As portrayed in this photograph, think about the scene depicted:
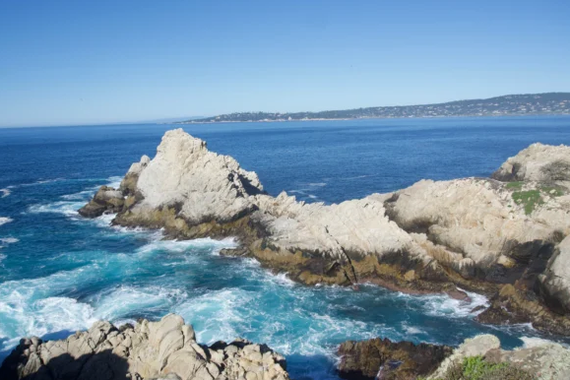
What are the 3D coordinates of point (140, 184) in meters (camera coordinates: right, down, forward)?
(-17.54, -0.61, 49.79)

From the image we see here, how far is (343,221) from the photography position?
3518 cm

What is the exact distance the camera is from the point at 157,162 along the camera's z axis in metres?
48.5

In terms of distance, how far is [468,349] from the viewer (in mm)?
13638

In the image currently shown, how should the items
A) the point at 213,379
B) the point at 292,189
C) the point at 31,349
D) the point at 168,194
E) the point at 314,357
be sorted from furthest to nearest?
the point at 292,189, the point at 168,194, the point at 314,357, the point at 31,349, the point at 213,379

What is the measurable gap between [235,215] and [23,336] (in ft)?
74.8

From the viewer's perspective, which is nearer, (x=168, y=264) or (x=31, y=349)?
(x=31, y=349)

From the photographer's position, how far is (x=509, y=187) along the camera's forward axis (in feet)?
123

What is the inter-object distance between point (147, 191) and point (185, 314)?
79.5ft

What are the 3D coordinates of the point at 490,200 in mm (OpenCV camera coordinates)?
(16575, 885, 34551)

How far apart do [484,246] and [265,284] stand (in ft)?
57.0

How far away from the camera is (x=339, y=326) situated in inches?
1053

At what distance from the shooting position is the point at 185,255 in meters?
38.1

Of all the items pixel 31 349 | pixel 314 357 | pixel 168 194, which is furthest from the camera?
pixel 168 194

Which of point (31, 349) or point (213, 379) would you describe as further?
point (31, 349)

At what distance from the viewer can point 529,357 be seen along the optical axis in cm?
1183

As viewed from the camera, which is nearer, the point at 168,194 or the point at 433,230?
the point at 433,230

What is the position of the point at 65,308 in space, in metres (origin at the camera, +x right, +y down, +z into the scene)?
(-15.07, 8.15, 27.71)

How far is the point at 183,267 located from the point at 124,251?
7185 millimetres

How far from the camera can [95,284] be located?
3180cm

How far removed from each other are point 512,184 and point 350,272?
17239 mm

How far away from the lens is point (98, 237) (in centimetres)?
4243

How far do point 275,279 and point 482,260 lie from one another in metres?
16.0
